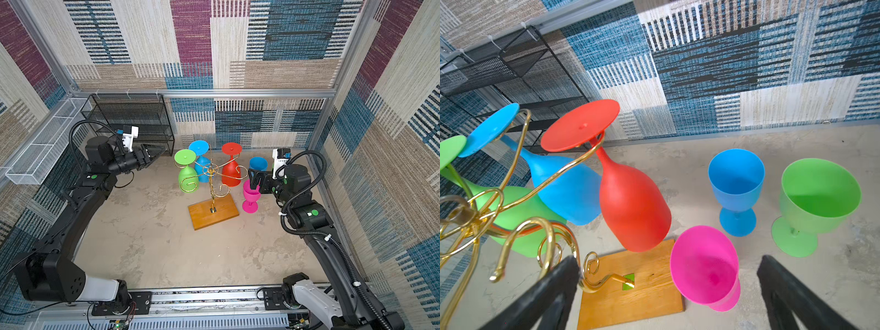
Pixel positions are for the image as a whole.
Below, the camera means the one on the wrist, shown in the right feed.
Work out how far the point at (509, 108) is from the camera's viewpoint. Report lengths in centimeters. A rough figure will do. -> 23 cm
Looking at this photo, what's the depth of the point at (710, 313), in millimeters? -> 325 mm
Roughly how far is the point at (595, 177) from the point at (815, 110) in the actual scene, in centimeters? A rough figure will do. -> 56 cm
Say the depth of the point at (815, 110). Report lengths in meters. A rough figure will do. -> 0.47 m
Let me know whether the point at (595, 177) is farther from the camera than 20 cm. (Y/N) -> Y
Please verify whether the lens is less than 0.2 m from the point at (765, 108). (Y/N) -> N
